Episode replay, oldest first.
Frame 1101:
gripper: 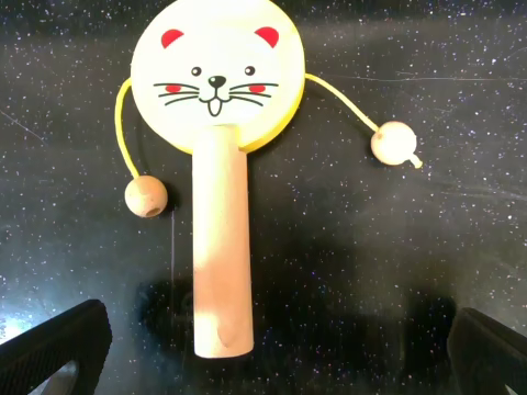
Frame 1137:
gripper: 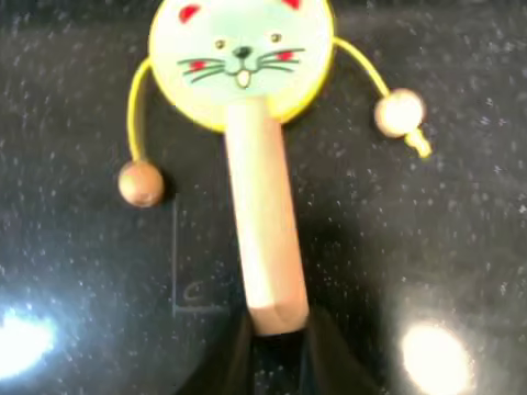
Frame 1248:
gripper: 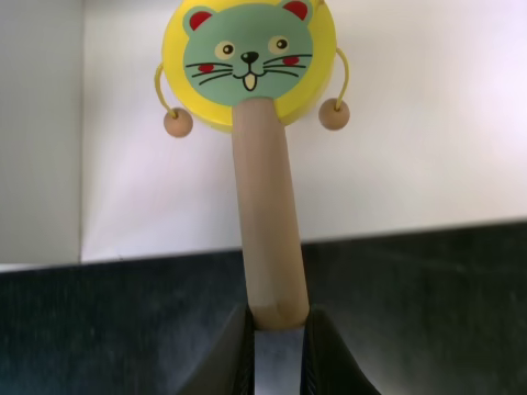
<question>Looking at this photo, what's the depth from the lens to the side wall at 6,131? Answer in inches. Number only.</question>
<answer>5.7</answer>
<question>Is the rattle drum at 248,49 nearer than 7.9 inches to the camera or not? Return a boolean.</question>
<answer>true</answer>
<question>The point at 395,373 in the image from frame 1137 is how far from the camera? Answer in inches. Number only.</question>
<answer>3.7</answer>
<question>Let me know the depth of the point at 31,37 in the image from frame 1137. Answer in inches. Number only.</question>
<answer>4.5</answer>
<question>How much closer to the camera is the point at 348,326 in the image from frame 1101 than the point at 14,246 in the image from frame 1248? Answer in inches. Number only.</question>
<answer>1.8</answer>
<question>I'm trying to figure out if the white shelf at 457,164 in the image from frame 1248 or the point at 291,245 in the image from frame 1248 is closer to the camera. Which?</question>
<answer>point at 291,245 in the image from frame 1248</answer>
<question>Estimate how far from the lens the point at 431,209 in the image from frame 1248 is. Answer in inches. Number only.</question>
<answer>6.9</answer>
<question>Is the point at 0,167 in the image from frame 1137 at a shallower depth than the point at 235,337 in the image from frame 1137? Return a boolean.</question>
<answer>false</answer>
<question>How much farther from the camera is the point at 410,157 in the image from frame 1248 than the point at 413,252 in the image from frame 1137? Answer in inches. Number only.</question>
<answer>3.4</answer>
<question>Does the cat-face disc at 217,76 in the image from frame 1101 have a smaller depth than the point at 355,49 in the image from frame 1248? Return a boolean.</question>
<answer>true</answer>
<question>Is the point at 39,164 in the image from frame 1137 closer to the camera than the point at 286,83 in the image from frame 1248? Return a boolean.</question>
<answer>false</answer>
